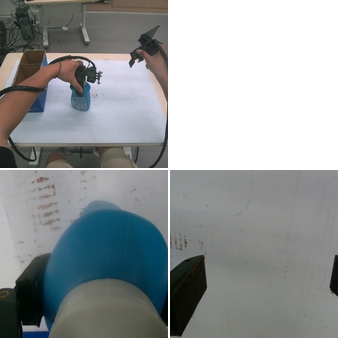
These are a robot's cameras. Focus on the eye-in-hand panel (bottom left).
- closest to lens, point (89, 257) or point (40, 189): point (89, 257)
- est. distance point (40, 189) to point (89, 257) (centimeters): 17.6
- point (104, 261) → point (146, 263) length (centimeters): 2.0
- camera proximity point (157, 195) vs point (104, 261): point (104, 261)
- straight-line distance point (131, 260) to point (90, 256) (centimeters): 1.8
